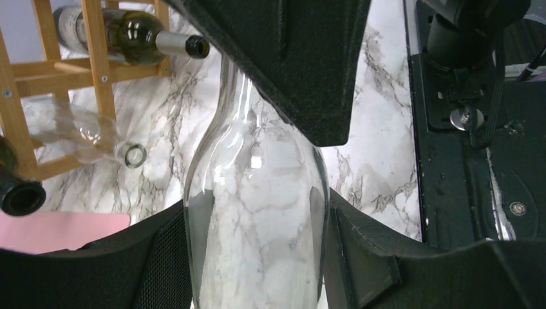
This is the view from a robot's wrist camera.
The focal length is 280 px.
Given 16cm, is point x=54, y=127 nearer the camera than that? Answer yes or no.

No

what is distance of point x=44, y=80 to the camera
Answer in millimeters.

In this image, the depth of point x=44, y=80 is roughly 321mm.

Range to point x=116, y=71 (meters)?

Point x=116, y=71 sits 0.392m from the camera.

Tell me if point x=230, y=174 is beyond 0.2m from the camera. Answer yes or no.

No

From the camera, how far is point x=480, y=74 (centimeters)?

The camera is separated from point x=480, y=74 by 30.1cm.

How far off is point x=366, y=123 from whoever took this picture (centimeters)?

The z-distance from the camera to point x=366, y=123 is 32.7cm.

